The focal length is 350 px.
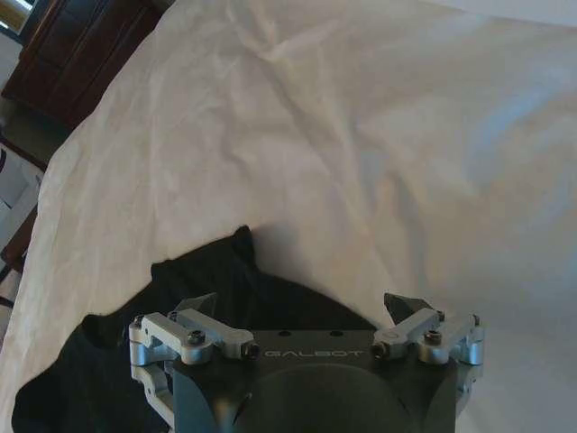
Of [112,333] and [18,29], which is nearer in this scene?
[112,333]

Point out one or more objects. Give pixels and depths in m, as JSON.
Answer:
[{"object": "clothes", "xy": [208, 280], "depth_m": 0.390}]

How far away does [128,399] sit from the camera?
401mm

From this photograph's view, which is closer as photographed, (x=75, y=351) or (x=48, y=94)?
(x=75, y=351)

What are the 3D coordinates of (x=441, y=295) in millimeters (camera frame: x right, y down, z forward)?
(102, 50, 227)

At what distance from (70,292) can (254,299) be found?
1.642ft

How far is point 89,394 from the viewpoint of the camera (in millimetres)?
454

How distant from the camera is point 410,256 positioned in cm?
25.3

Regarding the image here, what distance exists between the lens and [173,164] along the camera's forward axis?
0.557 metres

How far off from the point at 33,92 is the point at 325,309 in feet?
9.755

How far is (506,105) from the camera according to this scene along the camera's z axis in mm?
245

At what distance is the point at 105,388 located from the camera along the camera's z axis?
43.6cm

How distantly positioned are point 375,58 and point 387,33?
0.098 feet

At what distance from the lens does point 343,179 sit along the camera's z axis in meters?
0.322

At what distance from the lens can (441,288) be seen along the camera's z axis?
0.229 m

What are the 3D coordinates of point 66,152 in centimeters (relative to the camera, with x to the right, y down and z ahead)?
(-74.5, -22.6, 120.2)

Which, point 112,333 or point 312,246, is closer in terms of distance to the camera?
point 312,246

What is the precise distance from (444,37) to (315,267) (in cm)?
22.9
